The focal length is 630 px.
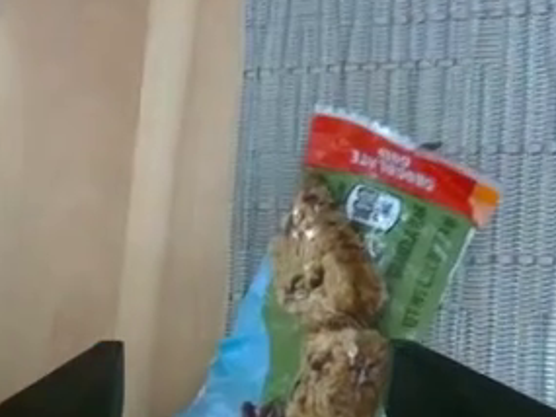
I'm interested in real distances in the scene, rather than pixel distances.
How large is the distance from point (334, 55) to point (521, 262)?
62 millimetres

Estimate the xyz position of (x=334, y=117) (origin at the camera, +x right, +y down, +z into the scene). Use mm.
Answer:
(11, -19, 140)

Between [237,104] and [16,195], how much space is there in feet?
0.205

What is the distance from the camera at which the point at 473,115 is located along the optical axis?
0.484ft

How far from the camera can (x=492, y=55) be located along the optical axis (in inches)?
5.86

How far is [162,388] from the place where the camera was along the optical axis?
147 mm

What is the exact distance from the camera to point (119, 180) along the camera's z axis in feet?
0.513

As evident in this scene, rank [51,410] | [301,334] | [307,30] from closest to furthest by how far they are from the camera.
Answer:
[51,410]
[301,334]
[307,30]

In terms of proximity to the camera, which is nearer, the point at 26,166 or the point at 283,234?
the point at 283,234

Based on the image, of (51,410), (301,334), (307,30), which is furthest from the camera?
(307,30)

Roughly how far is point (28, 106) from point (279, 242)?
7.9cm

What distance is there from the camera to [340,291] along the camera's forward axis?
0.130m

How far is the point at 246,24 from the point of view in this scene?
6.20 inches

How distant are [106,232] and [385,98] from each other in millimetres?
73

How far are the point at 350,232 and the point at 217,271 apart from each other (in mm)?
35

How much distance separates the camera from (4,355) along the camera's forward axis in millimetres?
153

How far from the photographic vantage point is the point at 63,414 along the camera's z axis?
0.072 m

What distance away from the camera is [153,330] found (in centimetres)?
15.0

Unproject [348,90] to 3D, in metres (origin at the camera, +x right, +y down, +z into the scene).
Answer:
(0.015, -0.027, 0.152)

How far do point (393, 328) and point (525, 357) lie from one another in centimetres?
3.0

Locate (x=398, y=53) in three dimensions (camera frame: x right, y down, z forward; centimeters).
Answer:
(2.6, -3.5, 15.1)

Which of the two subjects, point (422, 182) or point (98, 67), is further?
point (98, 67)

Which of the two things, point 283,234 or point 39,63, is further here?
point 39,63
